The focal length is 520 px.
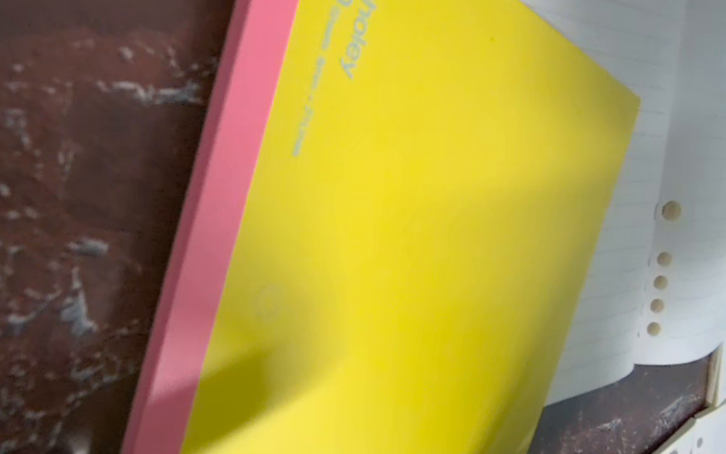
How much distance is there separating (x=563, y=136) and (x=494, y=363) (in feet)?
0.22

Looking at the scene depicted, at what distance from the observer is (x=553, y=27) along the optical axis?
158mm

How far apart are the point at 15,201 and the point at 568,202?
0.537ft

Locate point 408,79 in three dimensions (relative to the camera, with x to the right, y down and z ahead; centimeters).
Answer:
(0.9, -3.1, 12.1)

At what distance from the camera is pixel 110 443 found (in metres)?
0.09

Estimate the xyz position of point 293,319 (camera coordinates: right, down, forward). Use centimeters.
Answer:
(-1.6, 1.8, 11.1)

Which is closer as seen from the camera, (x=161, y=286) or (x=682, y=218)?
(x=161, y=286)

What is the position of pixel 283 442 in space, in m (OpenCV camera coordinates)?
(-0.019, 0.045, 0.117)

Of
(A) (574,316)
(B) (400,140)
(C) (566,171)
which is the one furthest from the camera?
(A) (574,316)

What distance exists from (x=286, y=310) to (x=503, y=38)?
87 mm

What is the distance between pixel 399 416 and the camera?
0.473 ft

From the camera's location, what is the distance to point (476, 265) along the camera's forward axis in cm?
15.3

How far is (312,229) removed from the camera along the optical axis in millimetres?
110

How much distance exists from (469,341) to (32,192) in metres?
0.12

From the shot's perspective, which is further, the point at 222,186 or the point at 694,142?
the point at 694,142

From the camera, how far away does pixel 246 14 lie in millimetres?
90

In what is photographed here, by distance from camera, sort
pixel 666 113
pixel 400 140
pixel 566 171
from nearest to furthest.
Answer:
pixel 400 140 → pixel 566 171 → pixel 666 113

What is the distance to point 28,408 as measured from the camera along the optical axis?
0.265 feet

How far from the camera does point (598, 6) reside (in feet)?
0.61

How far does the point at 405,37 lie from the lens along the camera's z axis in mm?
118

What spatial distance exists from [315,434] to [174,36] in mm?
88

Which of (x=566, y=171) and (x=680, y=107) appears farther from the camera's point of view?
(x=680, y=107)

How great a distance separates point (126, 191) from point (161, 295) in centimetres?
2.1
